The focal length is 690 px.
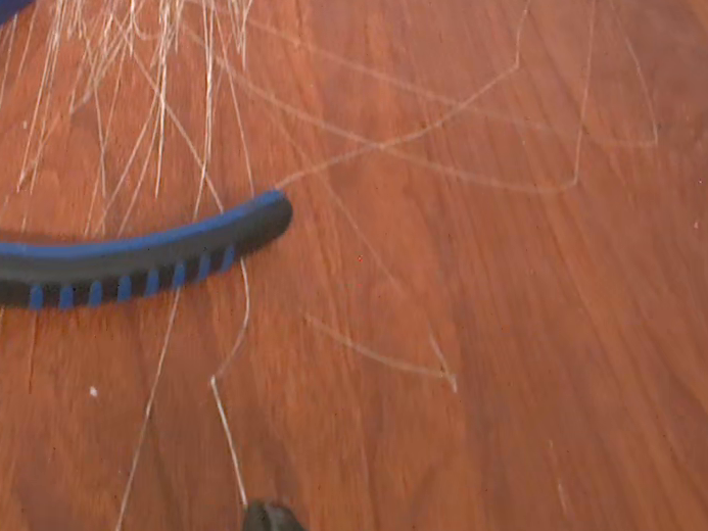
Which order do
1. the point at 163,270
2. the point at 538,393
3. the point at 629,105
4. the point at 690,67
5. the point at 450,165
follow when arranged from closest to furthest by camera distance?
the point at 163,270 < the point at 538,393 < the point at 450,165 < the point at 629,105 < the point at 690,67

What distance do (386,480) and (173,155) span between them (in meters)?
0.094

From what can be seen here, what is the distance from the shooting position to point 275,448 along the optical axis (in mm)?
169

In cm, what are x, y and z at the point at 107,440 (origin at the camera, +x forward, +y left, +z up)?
(15.2, 5.4, -3.7)

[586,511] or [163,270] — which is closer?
[163,270]

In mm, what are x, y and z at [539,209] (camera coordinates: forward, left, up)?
(245, -53, 18)

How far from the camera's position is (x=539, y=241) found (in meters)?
0.238

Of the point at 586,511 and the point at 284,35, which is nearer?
the point at 586,511

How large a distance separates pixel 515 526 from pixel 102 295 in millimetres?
106

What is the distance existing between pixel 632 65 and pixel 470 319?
0.144 metres

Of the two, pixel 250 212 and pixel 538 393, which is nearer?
pixel 250 212

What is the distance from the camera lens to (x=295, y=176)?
21.0 centimetres

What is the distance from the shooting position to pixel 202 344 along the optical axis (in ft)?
0.566

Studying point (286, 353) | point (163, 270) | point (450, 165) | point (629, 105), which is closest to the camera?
point (163, 270)

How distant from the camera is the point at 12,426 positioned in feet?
0.472

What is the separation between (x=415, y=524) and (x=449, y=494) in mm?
12

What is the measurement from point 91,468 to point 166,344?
33 millimetres

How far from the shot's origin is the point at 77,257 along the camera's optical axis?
14.9 cm

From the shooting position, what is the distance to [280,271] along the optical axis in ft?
0.631

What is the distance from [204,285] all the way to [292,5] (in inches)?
4.54

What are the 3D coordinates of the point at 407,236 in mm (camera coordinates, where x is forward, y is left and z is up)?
(217, -13, 9)

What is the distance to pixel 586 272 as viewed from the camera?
240mm

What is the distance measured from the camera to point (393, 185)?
22.4 centimetres
